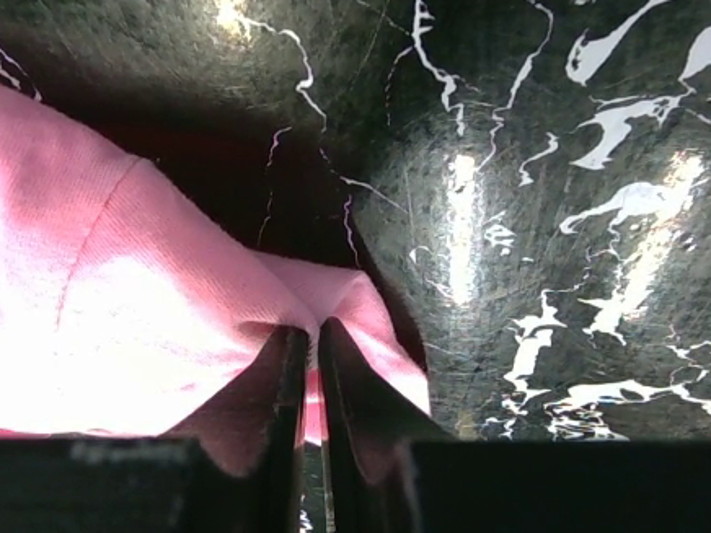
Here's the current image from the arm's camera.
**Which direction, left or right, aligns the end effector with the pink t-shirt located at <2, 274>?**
left

